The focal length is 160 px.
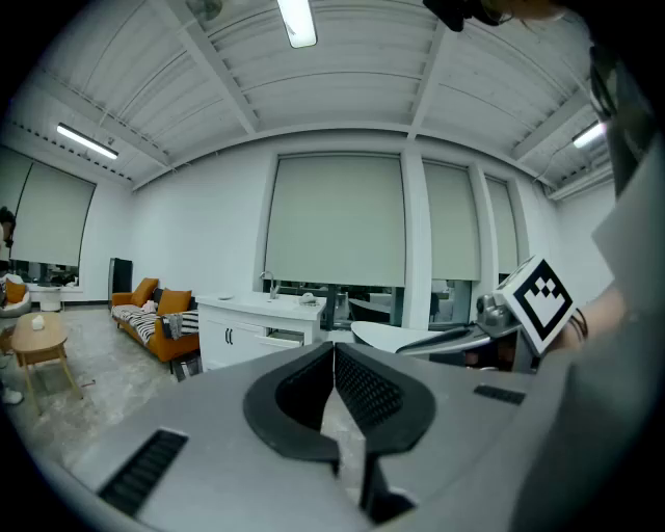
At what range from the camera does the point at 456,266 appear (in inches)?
60.76

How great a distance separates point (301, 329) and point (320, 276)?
744 millimetres

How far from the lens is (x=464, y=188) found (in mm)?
1605

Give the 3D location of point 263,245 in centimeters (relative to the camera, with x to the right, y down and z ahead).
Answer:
(-78.7, -23.1, 169.9)

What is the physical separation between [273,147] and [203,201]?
1.21 m

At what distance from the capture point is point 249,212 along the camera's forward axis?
1603 millimetres

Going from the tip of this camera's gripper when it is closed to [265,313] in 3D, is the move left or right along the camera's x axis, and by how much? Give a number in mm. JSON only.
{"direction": "left", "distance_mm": 450}

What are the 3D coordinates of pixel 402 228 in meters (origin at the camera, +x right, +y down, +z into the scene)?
(0.777, -0.420, 1.629)

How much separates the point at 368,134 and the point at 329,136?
1.551ft

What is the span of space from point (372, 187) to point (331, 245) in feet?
2.77

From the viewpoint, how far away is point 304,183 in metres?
1.76

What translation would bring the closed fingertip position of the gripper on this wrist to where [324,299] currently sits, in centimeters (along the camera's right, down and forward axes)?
(-8.0, 26.0, 131.8)

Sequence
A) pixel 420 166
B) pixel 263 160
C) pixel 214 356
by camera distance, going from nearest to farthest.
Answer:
pixel 214 356
pixel 420 166
pixel 263 160

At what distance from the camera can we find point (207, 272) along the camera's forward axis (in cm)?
158.9

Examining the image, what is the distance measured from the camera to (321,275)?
1655mm

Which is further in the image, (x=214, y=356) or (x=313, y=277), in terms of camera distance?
(x=313, y=277)

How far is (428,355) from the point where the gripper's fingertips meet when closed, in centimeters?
9.5

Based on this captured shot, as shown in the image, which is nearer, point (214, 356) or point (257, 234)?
point (214, 356)

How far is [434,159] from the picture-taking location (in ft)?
5.35

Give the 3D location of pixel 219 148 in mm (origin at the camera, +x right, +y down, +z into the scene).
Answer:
(-1599, -1678, 1628)

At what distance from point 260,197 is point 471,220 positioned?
8.478 ft

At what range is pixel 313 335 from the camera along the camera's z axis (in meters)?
1.02

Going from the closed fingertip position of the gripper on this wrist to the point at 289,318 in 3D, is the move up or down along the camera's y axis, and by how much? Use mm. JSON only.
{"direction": "down", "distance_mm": 294}

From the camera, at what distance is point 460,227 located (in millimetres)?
1574

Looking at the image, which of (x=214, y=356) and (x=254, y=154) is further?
(x=254, y=154)

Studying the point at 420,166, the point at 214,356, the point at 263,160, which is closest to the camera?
the point at 214,356

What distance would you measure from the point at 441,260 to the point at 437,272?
0.487 feet
